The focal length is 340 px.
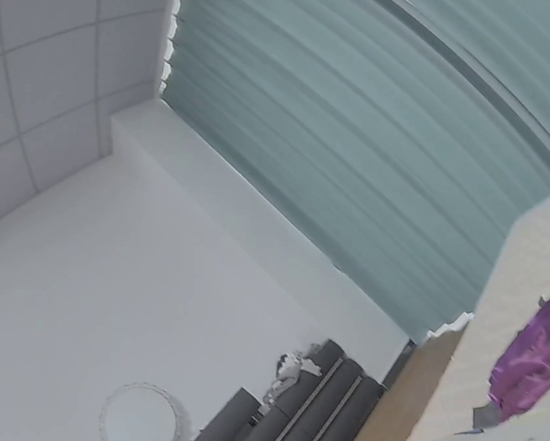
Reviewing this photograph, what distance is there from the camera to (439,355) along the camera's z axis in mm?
1789

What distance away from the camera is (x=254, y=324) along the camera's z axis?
2379mm

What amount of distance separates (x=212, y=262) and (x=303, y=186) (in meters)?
0.874

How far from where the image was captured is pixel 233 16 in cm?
207.9

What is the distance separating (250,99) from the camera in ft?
7.542

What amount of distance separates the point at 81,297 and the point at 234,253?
1100 mm

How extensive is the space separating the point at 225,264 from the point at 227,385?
859 mm

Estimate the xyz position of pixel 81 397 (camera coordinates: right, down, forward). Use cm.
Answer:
(-126.3, 98.7, 184.0)

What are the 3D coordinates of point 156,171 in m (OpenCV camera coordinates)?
(-0.879, -0.379, 2.602)

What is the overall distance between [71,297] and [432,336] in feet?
8.319

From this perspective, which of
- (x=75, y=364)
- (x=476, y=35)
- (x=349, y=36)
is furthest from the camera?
(x=75, y=364)

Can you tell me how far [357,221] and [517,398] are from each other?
6.132 ft

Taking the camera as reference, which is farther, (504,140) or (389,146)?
(389,146)

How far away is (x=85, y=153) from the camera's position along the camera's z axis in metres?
2.759

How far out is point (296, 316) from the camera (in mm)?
2248

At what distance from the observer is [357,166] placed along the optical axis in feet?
6.501

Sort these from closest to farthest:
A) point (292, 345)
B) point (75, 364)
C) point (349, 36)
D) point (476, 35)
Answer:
point (476, 35)
point (349, 36)
point (75, 364)
point (292, 345)

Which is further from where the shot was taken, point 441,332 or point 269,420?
point 441,332

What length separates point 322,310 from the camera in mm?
2217

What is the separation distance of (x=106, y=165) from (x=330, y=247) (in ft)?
6.472

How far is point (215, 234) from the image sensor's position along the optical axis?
2.442 metres

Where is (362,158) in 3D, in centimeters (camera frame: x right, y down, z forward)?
(48.1, -36.0, 192.8)

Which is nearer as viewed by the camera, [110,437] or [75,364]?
[110,437]
